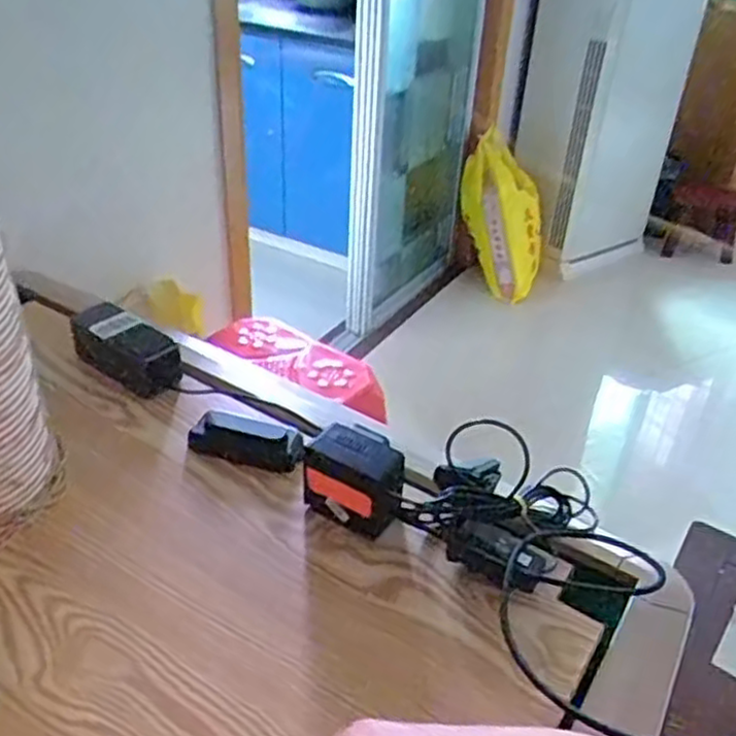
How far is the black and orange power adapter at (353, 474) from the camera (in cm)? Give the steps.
Opposite edges: (357, 426), (358, 533)
True span: about 9.3 cm
Span in pixels = sqrt((358 - 357)^2 + (533 - 426)^2) = 107 px
Focal length: about 760 px
Distance from the camera = focal length * true span / span in pixels = 760 * 9.3 / 107 = 66.1 cm
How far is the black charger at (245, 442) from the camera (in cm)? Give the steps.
Opposite edges: (190, 429), (301, 457)
True span: about 11.1 cm
Span in pixels = sqrt((301 - 190)^2 + (457 - 429)^2) = 114 px
Distance from the camera = focal length * true span / span in pixels = 760 * 11.1 / 114 = 74.0 cm
